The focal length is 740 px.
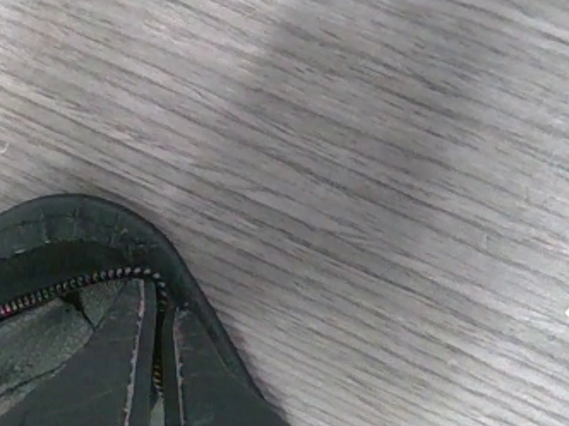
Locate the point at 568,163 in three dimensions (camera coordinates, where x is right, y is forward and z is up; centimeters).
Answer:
(4.6, 13.0, 0.8)

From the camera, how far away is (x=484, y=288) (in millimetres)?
140

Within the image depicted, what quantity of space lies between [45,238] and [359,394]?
7.3 centimetres

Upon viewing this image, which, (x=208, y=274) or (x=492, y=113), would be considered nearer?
(x=492, y=113)

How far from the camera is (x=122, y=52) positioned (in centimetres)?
13.7

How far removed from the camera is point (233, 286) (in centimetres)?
15.0

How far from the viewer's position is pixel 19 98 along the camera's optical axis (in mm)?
143

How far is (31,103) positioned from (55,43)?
0.014 metres

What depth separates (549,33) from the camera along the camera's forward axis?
0.406 ft

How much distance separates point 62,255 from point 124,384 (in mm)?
63

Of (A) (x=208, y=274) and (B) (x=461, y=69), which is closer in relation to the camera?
(B) (x=461, y=69)

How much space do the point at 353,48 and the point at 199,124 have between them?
3.1 centimetres

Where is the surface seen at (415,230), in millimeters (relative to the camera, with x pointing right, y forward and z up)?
(23, 139, -3)

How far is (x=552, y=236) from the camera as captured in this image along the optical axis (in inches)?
5.31

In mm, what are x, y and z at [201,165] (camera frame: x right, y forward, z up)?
(-16, 142, 9)

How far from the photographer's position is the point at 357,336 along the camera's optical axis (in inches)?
5.84

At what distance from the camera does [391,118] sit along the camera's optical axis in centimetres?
13.3

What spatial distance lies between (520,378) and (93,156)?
9.2 centimetres

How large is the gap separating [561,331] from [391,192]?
40mm

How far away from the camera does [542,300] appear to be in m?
0.139
